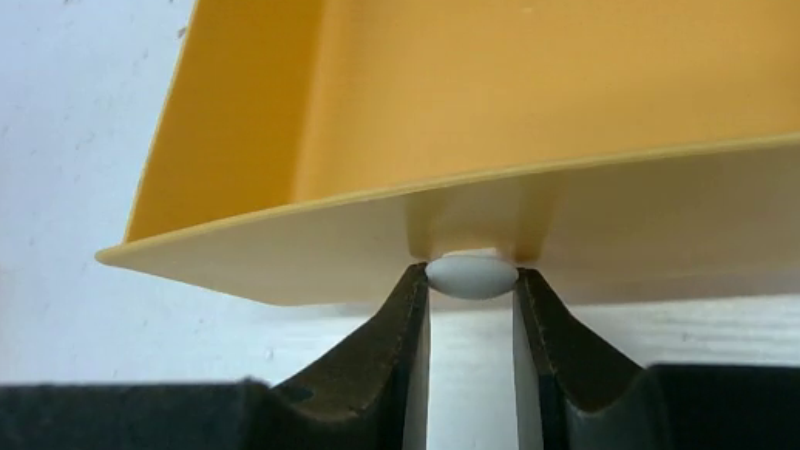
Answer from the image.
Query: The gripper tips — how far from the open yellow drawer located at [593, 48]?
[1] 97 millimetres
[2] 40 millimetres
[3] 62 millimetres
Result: 1
